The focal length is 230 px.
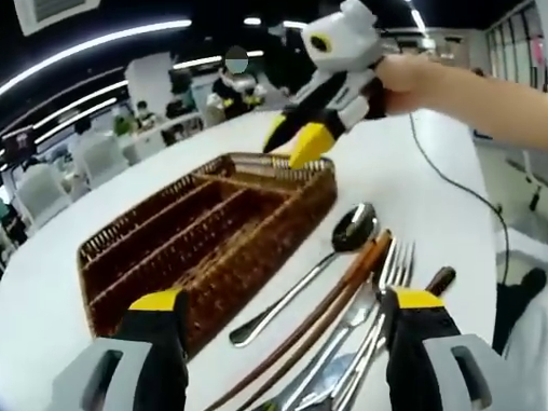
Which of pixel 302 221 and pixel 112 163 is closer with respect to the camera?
pixel 302 221

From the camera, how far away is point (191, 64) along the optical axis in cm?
316.4

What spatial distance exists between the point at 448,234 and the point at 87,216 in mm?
768

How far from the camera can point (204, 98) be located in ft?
4.933

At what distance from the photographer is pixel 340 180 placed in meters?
0.348

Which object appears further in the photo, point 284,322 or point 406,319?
point 284,322

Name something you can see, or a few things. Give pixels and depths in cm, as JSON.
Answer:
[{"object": "white tabletop", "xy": [413, 188], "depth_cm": 28.2}, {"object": "spoon", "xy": [307, 279], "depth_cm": 20.4}, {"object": "fork", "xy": [399, 273], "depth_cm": 17.9}, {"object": "wicker tray", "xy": [199, 242], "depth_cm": 26.9}]

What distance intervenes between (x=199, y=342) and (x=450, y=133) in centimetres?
63.3

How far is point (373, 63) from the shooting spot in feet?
0.631

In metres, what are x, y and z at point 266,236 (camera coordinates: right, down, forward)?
(-0.007, 0.031, 0.229)

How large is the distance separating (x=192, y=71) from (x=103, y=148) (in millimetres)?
2462

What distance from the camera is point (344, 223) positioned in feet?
0.785

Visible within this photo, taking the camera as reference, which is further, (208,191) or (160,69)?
(160,69)

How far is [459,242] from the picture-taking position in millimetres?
180

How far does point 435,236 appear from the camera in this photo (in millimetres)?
199

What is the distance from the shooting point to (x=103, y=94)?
2.852 meters

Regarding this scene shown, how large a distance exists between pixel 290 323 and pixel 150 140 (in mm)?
2508

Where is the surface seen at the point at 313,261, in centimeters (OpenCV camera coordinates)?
(3.9, 5.6, 22.3)
